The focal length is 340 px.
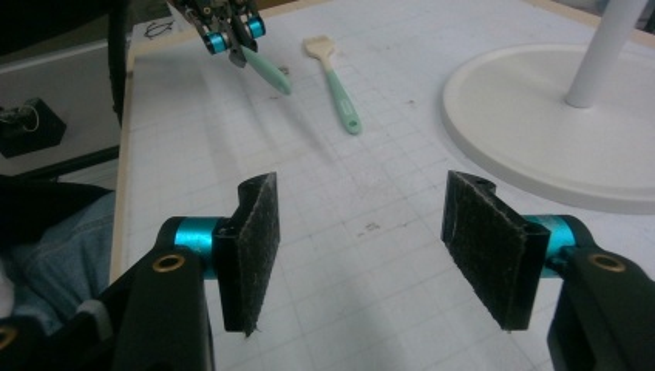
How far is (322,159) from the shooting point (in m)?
0.27

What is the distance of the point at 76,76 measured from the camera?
1954mm

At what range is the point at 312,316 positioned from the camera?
182mm

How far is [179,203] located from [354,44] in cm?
28.1

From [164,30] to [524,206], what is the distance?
93.21 inches

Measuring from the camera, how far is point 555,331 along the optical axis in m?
0.07

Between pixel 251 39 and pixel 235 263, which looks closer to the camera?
pixel 235 263

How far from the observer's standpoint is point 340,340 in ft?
0.56

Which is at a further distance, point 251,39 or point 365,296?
point 251,39

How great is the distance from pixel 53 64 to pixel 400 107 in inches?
104.47

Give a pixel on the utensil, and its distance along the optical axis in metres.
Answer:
[266, 73], 0.250 metres

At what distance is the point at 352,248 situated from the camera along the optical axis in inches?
8.22

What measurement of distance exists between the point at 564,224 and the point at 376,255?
0.13 metres

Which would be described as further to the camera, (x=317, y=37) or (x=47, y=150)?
(x=47, y=150)

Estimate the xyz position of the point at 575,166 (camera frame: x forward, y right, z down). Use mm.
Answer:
(218, 163, -13)

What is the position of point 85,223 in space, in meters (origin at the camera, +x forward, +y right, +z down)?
(0.336, -0.244, 0.038)

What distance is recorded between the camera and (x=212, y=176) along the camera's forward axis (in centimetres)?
27.1

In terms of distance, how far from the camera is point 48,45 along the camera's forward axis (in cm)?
216.8
